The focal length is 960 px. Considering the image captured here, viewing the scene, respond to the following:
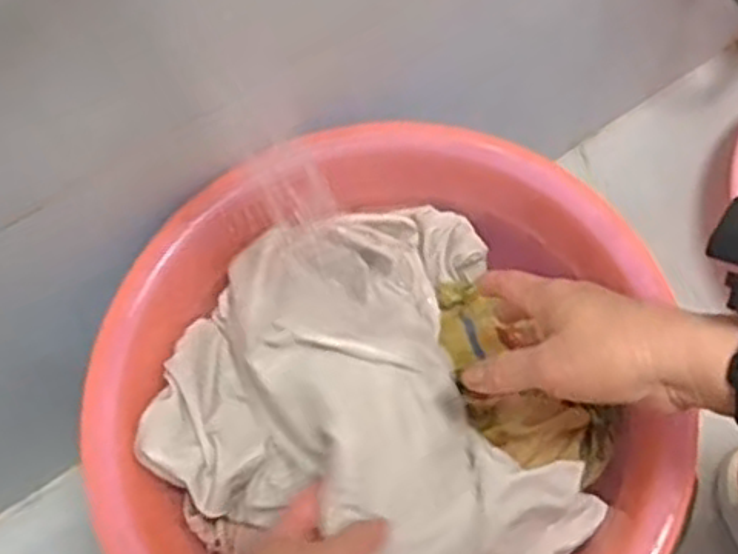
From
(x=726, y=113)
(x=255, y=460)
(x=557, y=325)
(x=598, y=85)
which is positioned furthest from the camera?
(x=726, y=113)

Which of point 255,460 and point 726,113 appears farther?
point 726,113

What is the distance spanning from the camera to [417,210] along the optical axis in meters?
0.65

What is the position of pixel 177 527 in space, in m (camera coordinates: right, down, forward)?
(-0.111, 0.148, 0.580)

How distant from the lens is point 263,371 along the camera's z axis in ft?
1.79

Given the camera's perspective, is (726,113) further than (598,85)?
Yes

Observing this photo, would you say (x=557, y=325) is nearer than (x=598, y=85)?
Yes

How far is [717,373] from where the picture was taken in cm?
39.1

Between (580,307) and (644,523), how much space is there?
0.519 feet

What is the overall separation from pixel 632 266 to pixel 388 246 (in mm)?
158

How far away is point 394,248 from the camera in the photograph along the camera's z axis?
62.6cm

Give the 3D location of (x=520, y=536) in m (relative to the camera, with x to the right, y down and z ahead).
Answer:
(0.090, 0.151, 0.553)

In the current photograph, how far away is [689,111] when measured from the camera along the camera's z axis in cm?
94.0

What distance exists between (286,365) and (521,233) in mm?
186

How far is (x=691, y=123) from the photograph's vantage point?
0.94 metres

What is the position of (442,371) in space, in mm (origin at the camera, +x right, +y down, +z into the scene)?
(43, 54, 547)

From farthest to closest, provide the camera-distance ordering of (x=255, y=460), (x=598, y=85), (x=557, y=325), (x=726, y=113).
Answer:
(x=726, y=113), (x=598, y=85), (x=255, y=460), (x=557, y=325)

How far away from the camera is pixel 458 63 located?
2.351ft

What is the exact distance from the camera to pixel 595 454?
589mm

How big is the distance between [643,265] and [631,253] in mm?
11

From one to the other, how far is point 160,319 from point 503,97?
33.3 cm

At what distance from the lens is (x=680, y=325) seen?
0.40 metres

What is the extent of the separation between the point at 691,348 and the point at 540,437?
19.2 centimetres
